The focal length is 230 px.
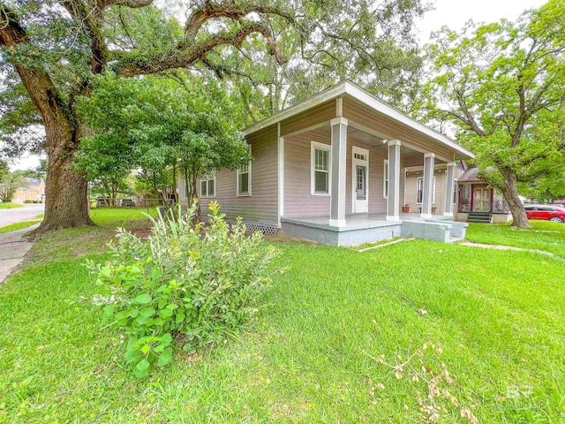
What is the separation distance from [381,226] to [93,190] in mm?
8782

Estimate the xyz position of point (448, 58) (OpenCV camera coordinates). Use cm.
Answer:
(683, -632, 937)

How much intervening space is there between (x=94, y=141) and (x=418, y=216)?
9787mm

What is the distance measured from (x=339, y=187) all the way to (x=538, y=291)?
3.16 m

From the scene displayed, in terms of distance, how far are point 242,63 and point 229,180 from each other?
5.64m

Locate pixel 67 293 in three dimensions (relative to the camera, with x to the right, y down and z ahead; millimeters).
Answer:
(-2507, 952, 2648)

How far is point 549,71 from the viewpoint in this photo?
7.36m

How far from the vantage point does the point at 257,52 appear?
11.2 metres

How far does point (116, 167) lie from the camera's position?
482 centimetres

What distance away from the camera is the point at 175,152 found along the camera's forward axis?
4.74m

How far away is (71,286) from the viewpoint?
112 inches

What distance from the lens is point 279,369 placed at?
1.52 meters

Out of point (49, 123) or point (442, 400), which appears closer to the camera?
point (442, 400)

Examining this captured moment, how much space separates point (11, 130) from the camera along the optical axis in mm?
7973

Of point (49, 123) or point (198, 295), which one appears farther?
point (49, 123)

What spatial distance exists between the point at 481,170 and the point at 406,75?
522 centimetres

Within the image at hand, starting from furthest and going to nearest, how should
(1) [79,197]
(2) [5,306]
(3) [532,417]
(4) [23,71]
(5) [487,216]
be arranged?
1. (5) [487,216]
2. (1) [79,197]
3. (4) [23,71]
4. (2) [5,306]
5. (3) [532,417]

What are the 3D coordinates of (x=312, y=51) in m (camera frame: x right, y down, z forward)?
(1.13, -6.13, 8.70)

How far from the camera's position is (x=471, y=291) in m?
2.74

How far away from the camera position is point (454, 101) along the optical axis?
10.0 metres

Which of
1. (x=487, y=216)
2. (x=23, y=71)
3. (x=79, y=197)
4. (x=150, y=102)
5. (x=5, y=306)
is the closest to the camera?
(x=5, y=306)

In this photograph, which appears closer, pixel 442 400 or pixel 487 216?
pixel 442 400

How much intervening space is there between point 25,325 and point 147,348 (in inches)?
67.2
